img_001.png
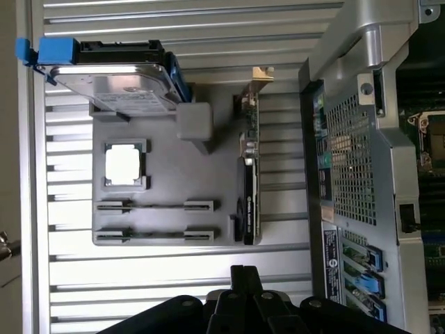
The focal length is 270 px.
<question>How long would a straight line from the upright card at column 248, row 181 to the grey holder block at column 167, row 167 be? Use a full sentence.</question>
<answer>In the real scene, the upright card at column 248, row 181 and the grey holder block at column 167, row 167 are separated by 12.4 centimeters, point to point.</answer>
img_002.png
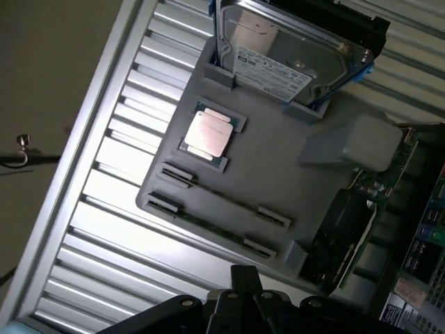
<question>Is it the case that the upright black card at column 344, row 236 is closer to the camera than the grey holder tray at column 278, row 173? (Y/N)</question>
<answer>Y</answer>
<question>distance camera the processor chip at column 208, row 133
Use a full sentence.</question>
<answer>Seen from the camera, the processor chip at column 208, row 133 lies at a depth of 28.6 centimeters.</answer>
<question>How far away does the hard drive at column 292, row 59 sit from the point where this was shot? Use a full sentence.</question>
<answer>Along the camera's viewing axis, the hard drive at column 292, row 59 is 18.8 centimeters out.</answer>
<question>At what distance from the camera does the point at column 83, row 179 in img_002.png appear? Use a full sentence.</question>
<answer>The camera sees the point at column 83, row 179 in img_002.png at a depth of 30.9 centimeters.</answer>
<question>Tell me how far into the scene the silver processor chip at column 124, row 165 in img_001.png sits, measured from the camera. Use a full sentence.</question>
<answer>The camera is separated from the silver processor chip at column 124, row 165 in img_001.png by 34.1 centimeters.</answer>
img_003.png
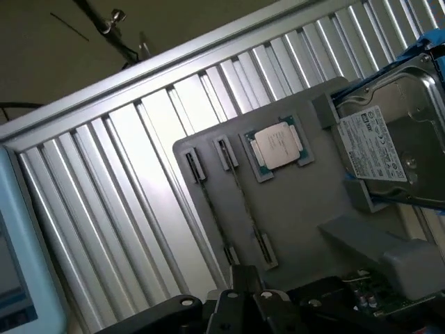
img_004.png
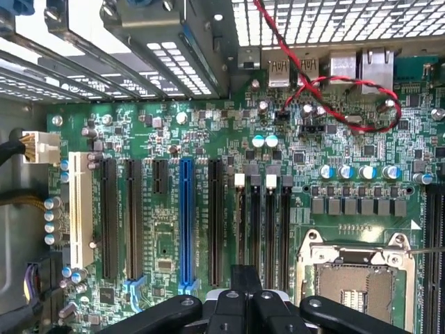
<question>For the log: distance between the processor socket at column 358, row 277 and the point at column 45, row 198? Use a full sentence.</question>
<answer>A straight line from the processor socket at column 358, row 277 to the point at column 45, row 198 would be 24.2 centimeters long.</answer>
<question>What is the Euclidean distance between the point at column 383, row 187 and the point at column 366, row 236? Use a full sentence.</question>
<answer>The real-world distance between the point at column 383, row 187 and the point at column 366, row 236 is approximately 3.5 centimeters.</answer>
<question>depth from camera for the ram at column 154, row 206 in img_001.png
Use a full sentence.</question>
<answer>The photo places the ram at column 154, row 206 in img_001.png at a depth of 34.6 centimeters.</answer>
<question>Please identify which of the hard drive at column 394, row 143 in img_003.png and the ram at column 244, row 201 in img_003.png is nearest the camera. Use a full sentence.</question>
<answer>Between the hard drive at column 394, row 143 in img_003.png and the ram at column 244, row 201 in img_003.png, the lens is nearest to the hard drive.</answer>
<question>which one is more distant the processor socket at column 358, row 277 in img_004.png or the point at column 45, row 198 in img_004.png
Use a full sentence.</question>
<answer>Of the pair the processor socket at column 358, row 277 in img_004.png and the point at column 45, row 198 in img_004.png, the one farther out is the point at column 45, row 198 in img_004.png.</answer>
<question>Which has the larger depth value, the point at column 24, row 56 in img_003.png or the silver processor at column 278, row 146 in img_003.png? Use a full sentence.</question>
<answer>Comparing the silver processor at column 278, row 146 in img_003.png and the point at column 24, row 56 in img_003.png, the more distant object is the point at column 24, row 56 in img_003.png.</answer>
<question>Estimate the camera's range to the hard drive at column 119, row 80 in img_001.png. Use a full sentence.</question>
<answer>The distance between the lens and the hard drive at column 119, row 80 in img_001.png is 23.0 centimeters.</answer>
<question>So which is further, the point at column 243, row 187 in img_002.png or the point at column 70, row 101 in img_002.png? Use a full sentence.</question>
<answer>When the point at column 243, row 187 in img_002.png and the point at column 70, row 101 in img_002.png are compared by camera distance, the farther is the point at column 70, row 101 in img_002.png.</answer>
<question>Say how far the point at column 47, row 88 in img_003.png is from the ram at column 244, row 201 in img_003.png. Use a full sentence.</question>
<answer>The vector from the point at column 47, row 88 in img_003.png to the ram at column 244, row 201 in img_003.png has a length of 123.9 centimeters.</answer>
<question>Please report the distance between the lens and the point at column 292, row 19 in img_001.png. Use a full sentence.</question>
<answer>The point at column 292, row 19 in img_001.png lies at roughly 36.8 centimeters from the camera.</answer>
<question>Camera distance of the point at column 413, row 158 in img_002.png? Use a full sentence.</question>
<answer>The point at column 413, row 158 in img_002.png has a depth from the camera of 30.7 centimeters.</answer>
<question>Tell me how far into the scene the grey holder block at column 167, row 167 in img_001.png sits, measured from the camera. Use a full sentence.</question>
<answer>The depth at the grey holder block at column 167, row 167 in img_001.png is 35.4 centimeters.</answer>
